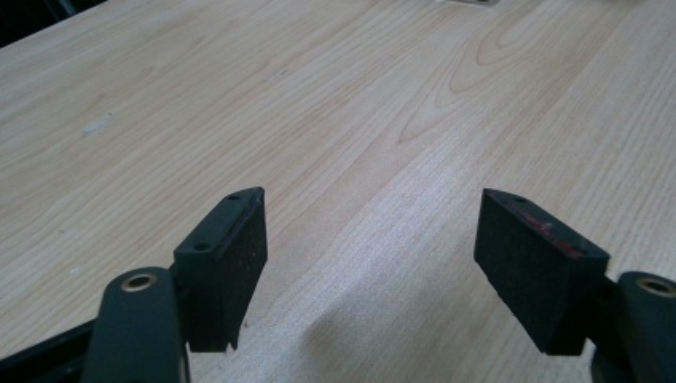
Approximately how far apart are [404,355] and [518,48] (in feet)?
0.60

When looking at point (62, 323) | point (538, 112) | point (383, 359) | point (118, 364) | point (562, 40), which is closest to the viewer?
point (118, 364)

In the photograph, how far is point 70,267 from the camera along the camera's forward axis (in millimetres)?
157

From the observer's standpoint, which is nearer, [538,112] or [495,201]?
[495,201]

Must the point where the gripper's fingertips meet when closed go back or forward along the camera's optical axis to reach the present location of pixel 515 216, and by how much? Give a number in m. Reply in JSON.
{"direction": "back", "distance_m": 0.034}

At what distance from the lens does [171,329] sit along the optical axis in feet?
0.17

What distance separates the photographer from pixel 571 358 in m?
0.10

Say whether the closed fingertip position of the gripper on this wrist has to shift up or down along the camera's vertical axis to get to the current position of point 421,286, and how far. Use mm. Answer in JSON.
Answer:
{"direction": "down", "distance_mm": 26}

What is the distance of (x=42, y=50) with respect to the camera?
0.34 meters

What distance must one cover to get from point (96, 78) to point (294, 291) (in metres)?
0.26

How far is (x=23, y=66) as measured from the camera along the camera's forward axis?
1.060 ft

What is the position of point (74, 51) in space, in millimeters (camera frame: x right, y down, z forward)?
(-248, -132, 323)

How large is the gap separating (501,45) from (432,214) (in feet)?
0.43

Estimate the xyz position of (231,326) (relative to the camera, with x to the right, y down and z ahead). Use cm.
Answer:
(-2.3, 2.9, 7.4)

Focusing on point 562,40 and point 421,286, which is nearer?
point 421,286

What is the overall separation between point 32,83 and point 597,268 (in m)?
0.40

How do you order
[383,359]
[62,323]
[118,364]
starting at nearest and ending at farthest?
[118,364], [383,359], [62,323]

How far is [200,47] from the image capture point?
0.28 metres

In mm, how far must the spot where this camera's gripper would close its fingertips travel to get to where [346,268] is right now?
29

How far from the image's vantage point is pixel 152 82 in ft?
0.84

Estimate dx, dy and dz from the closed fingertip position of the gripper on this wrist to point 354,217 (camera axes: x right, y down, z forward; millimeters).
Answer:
(-3, 3, 32)

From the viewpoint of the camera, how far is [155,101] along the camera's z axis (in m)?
0.24

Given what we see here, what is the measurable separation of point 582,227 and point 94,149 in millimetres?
259

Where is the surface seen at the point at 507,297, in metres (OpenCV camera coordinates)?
(0.042, 0.026, 0.085)

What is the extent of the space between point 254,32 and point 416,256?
0.772 ft

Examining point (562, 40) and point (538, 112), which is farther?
point (562, 40)

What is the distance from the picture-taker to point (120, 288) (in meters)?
0.06
